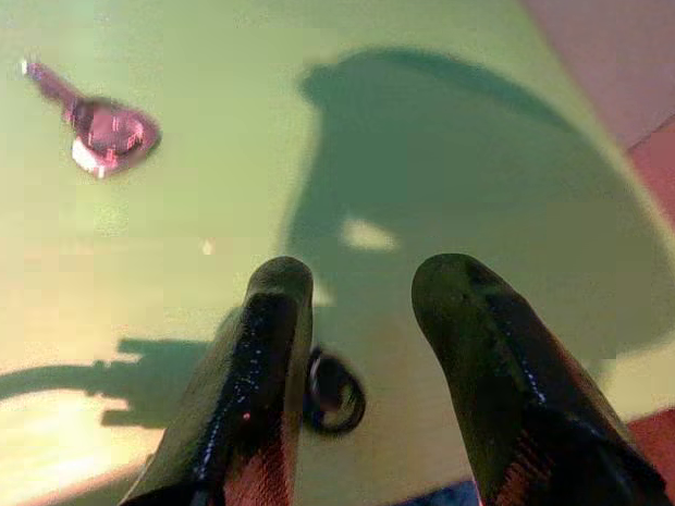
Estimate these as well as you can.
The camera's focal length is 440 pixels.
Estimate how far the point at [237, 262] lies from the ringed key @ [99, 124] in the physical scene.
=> 0.065 m
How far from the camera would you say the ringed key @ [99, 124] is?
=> 0.144 m
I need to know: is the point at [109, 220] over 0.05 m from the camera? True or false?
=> true
